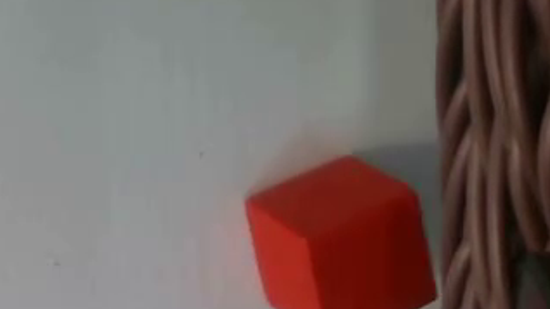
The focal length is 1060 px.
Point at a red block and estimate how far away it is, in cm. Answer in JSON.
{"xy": [339, 250], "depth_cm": 22.9}
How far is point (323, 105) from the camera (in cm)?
25.5
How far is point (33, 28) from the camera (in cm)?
22.1
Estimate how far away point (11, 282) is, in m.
0.229
